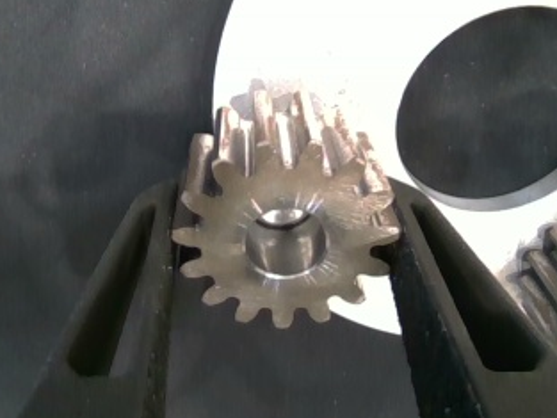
Input: Check whether the distance from the camera to the smaller gear located at column 285, row 233 is below 3 inches.
(A) Yes
(B) No
Output: (B) No
Input: Depth of the white disc located at column 394, row 11 from the viewer?
(A) 5 inches
(B) 17 inches
(C) 9 inches
(D) 30 inches
Output: (A) 5 inches
Input: camera to the point at column 127, row 372 distance pls
(A) 5 inches
(B) 3 inches
Output: (B) 3 inches
Input: In the actual world, the point at column 132, row 194 is how far from the white disc located at column 394, row 11?
(A) 10 inches
(B) 6 inches
(C) 3 inches
(D) 2 inches
Output: (C) 3 inches
Input: What distance is the point at column 184, row 86 from the camera at?
(A) 3 inches
(B) 9 inches
(C) 2 inches
(D) 6 inches
Output: (D) 6 inches
